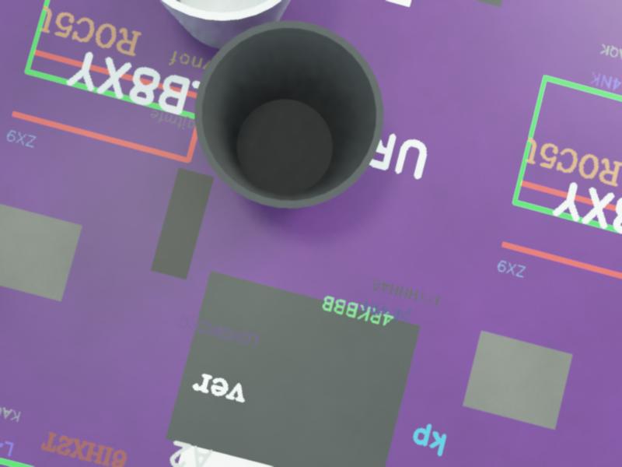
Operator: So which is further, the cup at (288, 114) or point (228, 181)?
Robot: the cup at (288, 114)
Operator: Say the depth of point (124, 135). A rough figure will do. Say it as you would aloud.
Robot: forty-five centimetres
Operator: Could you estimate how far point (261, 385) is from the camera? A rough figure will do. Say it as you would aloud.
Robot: forty-four centimetres
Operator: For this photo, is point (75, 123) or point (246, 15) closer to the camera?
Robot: point (246, 15)
